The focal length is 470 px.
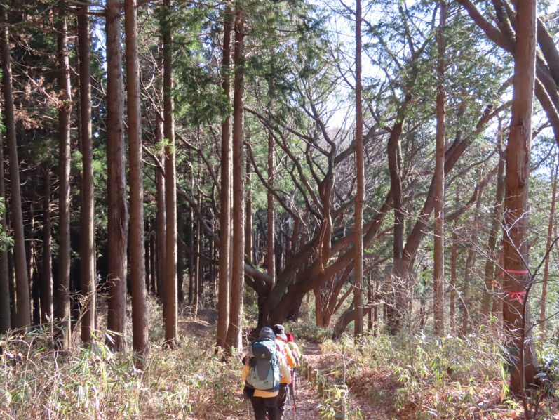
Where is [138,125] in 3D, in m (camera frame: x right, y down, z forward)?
(-2.72, -1.63, 9.07)

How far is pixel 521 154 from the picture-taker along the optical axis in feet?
21.5

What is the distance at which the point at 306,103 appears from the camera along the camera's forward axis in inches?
735

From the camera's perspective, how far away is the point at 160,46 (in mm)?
14599

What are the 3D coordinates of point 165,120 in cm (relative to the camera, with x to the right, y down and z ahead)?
(-293, -231, 1211)

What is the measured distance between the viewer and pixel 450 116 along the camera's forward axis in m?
13.8

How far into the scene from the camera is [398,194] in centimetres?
1605

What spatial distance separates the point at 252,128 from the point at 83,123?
843 cm

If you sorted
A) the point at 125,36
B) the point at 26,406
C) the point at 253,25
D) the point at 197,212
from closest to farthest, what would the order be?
the point at 26,406, the point at 125,36, the point at 253,25, the point at 197,212

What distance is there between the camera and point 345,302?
115 ft

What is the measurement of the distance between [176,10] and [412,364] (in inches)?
357

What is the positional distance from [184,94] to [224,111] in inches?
44.1

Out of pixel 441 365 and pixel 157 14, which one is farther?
pixel 157 14

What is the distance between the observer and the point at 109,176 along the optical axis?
865 cm

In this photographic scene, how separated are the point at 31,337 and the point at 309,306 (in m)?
28.3

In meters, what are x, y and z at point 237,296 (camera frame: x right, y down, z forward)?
(-1.07, 2.21, 11.98)

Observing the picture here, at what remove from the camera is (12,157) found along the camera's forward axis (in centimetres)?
1288

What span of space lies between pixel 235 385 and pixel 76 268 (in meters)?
21.7

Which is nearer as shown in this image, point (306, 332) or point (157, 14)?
point (157, 14)

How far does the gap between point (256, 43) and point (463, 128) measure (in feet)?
21.7

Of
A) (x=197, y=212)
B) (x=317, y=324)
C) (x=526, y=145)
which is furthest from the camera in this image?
(x=317, y=324)

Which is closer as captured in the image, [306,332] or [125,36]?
[125,36]

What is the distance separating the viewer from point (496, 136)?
18304 mm
